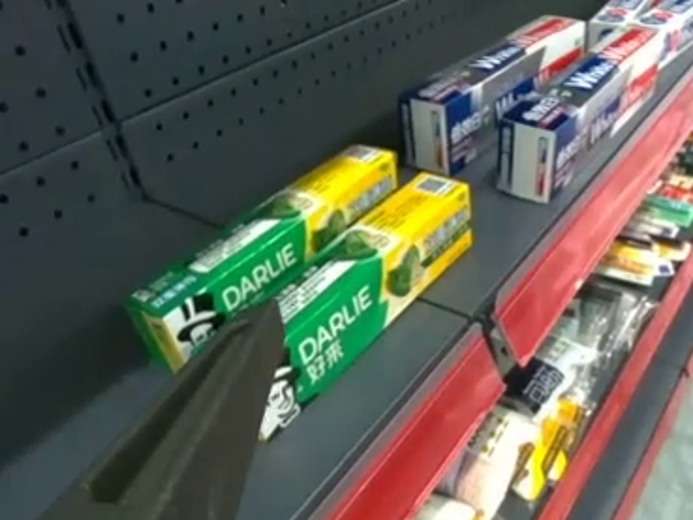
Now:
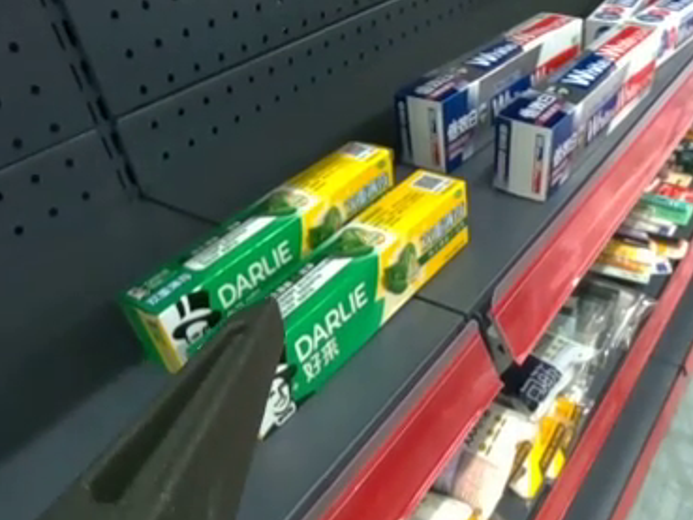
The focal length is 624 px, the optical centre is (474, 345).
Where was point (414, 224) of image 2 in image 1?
[417, 227]
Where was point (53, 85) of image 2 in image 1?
[59, 88]
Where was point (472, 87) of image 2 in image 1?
[475, 90]
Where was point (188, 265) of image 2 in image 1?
[193, 268]
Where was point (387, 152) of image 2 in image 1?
[391, 155]
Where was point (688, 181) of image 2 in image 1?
[690, 183]
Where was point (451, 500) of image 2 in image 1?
[454, 502]
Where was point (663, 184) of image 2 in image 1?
[666, 186]
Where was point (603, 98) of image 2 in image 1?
[606, 101]
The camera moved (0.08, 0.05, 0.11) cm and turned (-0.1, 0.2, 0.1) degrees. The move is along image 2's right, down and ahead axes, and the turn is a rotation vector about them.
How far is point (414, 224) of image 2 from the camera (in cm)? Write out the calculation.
Same point in image 1: (417, 227)
Lens distortion: small
With the camera's turn undone = (417, 227) rotated by (0.1, -0.2, -0.1) degrees = (415, 226)
Parallax in y = 226 - 224 = 2 px, too small to triangulate
Estimated depth ~ 34.5 cm
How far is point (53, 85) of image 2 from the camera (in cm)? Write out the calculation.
Same point in image 1: (59, 88)
Lens distortion: small
With the camera's turn undone = (59, 88) rotated by (0.1, -0.2, -0.1) degrees = (55, 87)
Parallax in x = 55 - 53 = 2 px, too small to triangulate
Estimated depth ~ 44.4 cm
